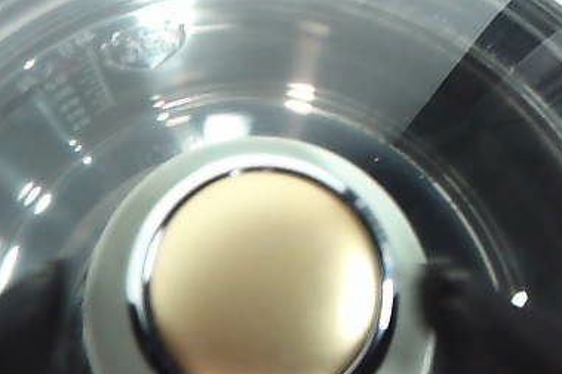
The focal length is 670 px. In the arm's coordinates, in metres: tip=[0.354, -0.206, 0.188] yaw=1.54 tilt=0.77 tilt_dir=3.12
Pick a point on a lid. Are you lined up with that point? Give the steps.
Lid: at (171, 36)
Spot straight below the gripper: (246, 278)
Offset right in the picture ~ -0.025 m
Offset up in the picture ~ 0.093 m
Picture right, in the arm's axes = (cos(yaw), sin(yaw)) = (cos(1.54), sin(1.54)) = (0.031, 1.000)
Picture up, in the arm's axes = (-sin(yaw), cos(yaw)) = (-1.000, 0.031)
Move = offset right * picture right + offset up * picture up = -0.025 * (0.031, 1.000) + 0.093 * (-1.000, 0.031) = (-0.094, -0.022) m
Goal = tip + move = (0.354, -0.206) + (-0.094, -0.022) = (0.260, -0.228) m
Distance to move = sqrt((-0.094)**2 + (-0.022)**2) = 0.097 m
Lined up (within 0.02 m)? 0.097 >= 0.02, so no
